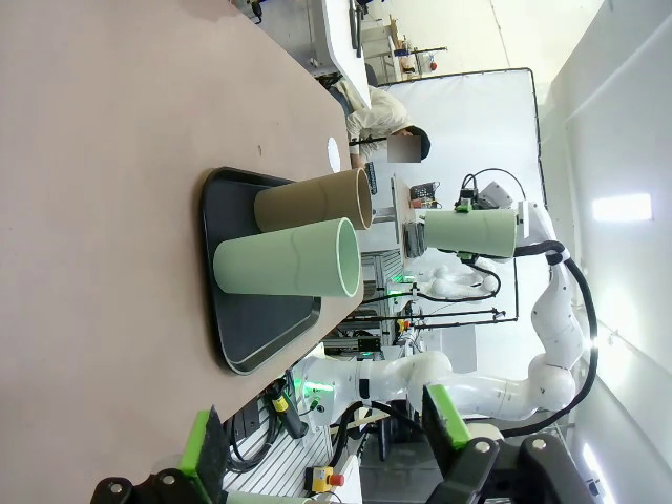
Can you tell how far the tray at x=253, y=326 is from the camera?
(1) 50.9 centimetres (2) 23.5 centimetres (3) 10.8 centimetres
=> 1
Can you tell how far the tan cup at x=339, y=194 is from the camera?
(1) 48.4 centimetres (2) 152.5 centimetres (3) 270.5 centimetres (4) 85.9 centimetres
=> 1
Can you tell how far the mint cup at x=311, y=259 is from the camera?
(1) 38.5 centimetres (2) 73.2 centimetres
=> 1
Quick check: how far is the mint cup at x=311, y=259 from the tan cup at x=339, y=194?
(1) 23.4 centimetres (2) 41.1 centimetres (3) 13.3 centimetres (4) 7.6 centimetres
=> 3
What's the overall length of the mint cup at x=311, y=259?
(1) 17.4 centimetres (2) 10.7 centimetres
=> 1
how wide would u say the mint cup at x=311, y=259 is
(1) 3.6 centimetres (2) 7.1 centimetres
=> 2
